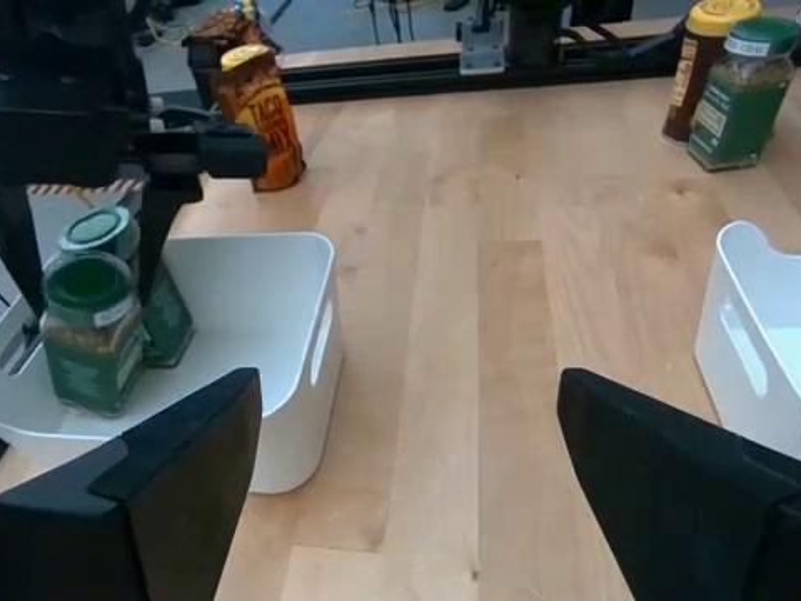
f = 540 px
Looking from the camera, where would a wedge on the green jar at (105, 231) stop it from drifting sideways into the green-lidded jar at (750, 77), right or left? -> Right.
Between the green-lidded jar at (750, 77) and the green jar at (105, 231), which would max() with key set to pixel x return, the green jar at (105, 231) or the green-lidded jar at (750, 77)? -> The green-lidded jar.
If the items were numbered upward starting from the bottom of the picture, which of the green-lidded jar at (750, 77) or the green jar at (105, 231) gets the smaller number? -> The green jar.
